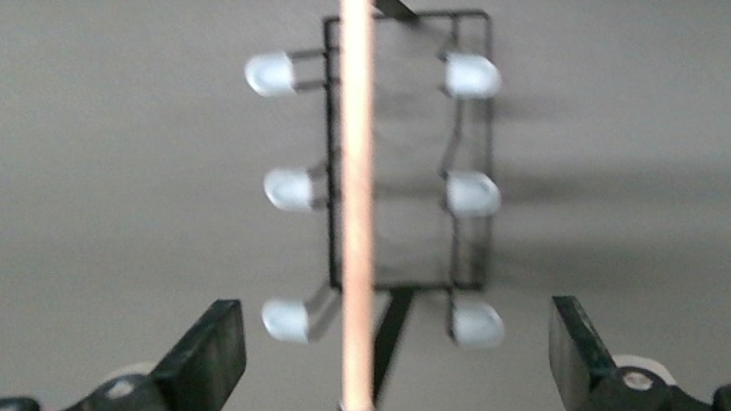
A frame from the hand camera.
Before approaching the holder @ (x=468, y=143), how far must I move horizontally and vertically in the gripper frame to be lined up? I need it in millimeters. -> It's 40 millimeters right and 31 millimeters up in the gripper's frame.
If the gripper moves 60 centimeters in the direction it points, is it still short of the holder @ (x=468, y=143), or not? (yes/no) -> No.
